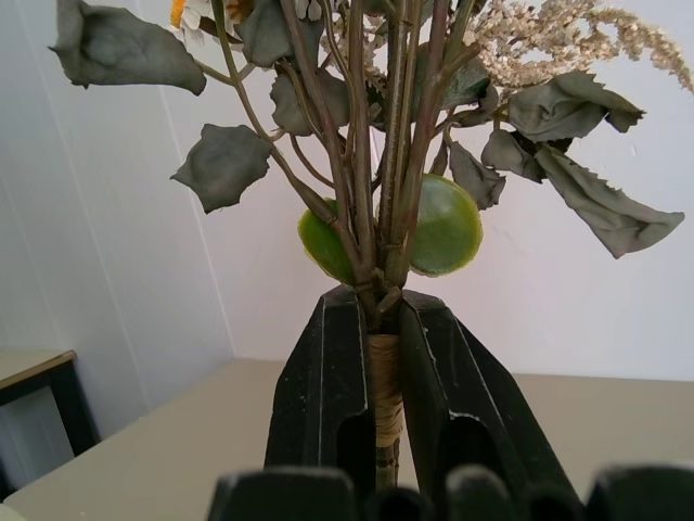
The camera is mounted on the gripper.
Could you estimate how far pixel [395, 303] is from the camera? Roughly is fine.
Roughly 9 centimeters from the viewpoint.

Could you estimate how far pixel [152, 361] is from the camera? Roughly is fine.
Roughly 92 centimeters from the viewpoint.

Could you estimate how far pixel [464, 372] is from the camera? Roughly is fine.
Roughly 7 centimeters from the viewpoint.

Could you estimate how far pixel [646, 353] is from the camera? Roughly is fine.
Roughly 51 centimeters from the viewpoint.

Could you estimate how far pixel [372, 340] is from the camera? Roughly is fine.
Roughly 9 centimeters from the viewpoint.

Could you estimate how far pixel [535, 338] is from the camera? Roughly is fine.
Roughly 57 centimeters from the viewpoint.

